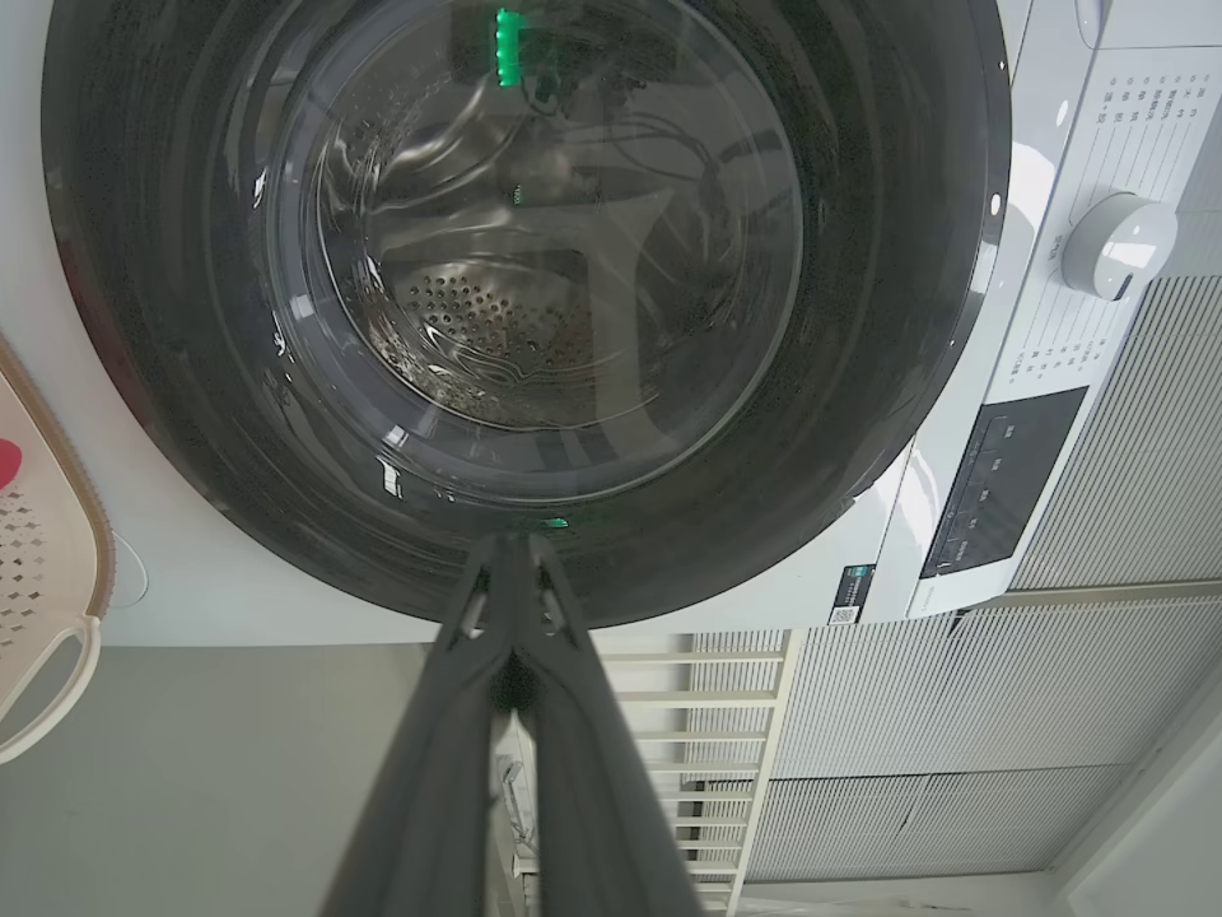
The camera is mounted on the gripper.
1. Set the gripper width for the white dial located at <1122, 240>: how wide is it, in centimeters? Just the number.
5.1
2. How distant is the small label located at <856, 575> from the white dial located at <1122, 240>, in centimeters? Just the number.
26.1
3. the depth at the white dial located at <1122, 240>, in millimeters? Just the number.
318
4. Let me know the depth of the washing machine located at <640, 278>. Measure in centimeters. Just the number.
37.1
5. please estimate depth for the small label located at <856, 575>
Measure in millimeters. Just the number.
461
